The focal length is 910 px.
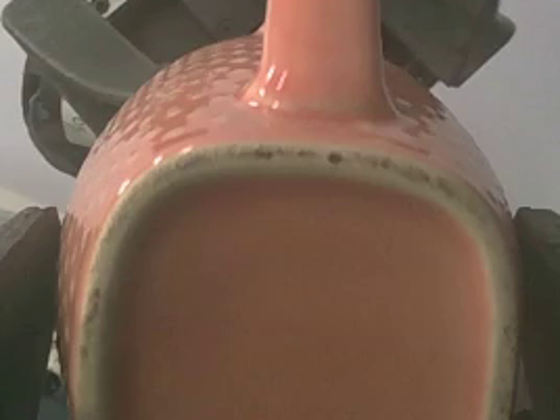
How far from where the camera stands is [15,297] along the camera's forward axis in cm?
12.0

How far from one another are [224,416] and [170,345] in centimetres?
1.1

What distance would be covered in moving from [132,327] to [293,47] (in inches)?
1.55

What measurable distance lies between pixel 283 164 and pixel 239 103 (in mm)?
13

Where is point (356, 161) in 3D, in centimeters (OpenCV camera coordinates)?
(0.9, -0.6, 10.4)

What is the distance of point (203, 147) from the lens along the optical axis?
105mm

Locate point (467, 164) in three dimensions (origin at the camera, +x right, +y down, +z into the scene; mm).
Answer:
(23, -6, 113)

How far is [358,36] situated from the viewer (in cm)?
11.3

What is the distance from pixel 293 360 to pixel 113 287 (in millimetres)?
23

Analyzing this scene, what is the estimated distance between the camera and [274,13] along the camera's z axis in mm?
117

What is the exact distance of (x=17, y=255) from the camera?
0.121 metres

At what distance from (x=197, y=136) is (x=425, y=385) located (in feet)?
0.134

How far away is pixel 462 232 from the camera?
10.7cm

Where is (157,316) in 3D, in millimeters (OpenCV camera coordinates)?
(-15, 13, 111)

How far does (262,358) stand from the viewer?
11.3cm

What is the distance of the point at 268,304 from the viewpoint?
11.1 cm

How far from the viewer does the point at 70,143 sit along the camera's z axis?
0.354 metres
